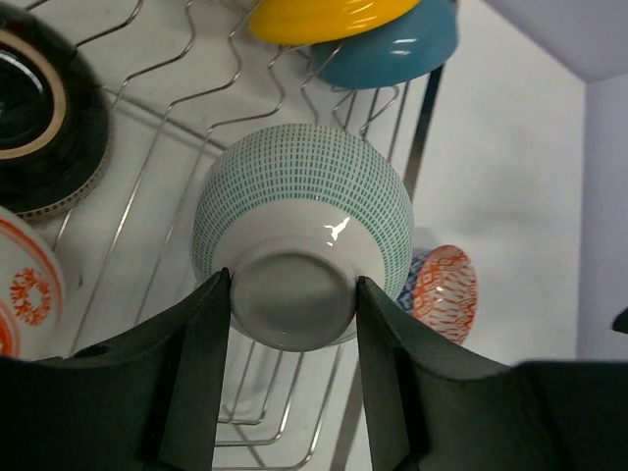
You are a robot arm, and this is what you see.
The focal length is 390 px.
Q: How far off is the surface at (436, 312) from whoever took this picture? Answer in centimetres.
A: Approx. 44.6cm
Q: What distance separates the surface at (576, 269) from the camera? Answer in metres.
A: Approx. 0.772m
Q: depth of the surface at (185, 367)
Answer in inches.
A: Approx. 3.4in
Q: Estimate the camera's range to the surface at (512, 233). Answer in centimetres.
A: Approx. 60.4cm
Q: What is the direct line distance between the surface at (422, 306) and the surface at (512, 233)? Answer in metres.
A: Approx. 0.264m
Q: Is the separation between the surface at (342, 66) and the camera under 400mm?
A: Yes
